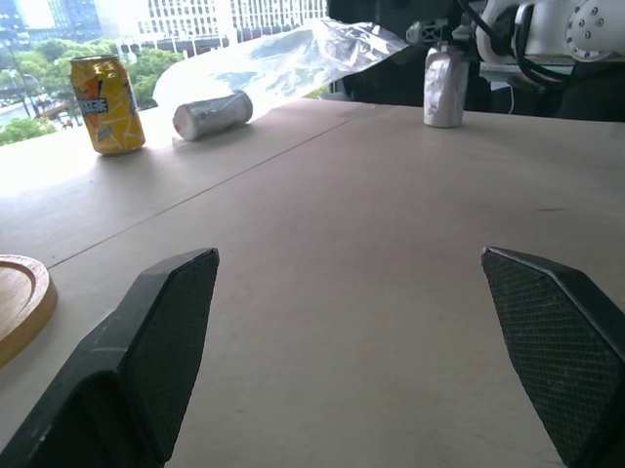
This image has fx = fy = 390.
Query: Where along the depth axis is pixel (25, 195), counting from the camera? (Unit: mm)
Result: 367
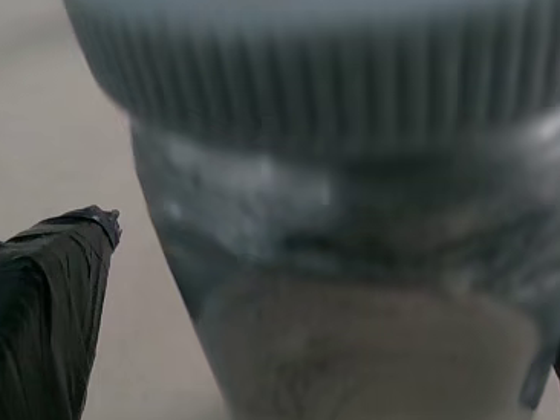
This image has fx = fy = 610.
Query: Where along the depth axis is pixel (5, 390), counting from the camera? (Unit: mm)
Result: 62
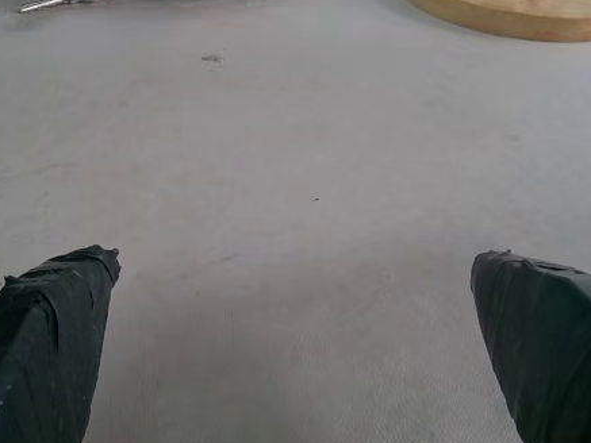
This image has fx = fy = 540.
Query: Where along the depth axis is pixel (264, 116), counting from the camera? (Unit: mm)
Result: 208
